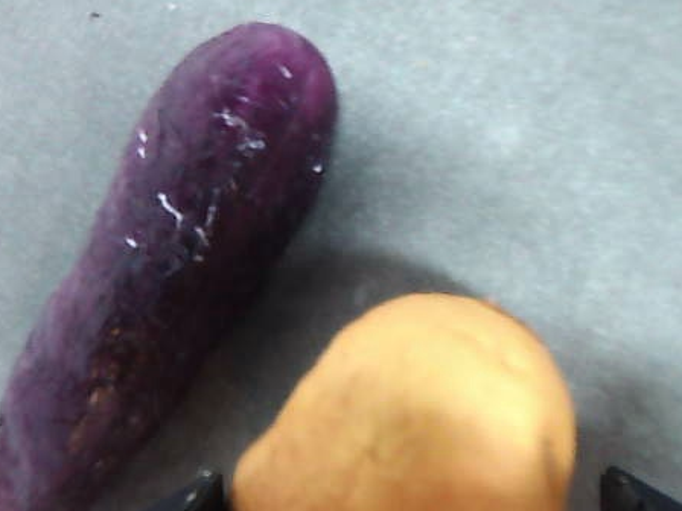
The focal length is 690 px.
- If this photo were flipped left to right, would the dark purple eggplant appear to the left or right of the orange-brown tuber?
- Right
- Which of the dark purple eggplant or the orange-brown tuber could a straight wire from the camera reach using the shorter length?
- The orange-brown tuber
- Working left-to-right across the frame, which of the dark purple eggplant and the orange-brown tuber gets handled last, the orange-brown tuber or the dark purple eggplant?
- The orange-brown tuber
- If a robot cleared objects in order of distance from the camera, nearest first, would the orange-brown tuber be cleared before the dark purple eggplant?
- Yes
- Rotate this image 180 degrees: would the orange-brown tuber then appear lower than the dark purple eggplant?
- No
